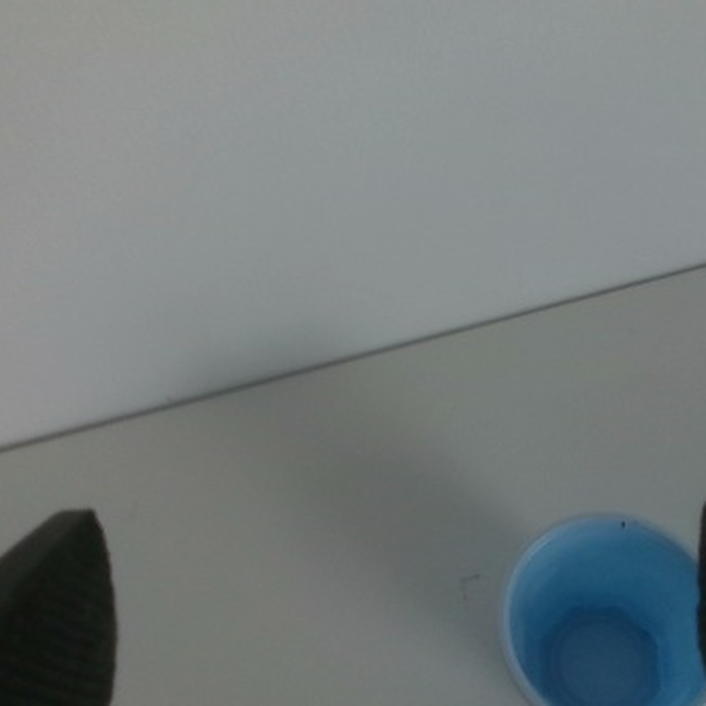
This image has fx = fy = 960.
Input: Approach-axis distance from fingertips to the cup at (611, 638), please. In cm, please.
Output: 18.1
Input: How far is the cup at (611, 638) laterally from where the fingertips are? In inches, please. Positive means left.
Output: -3.1
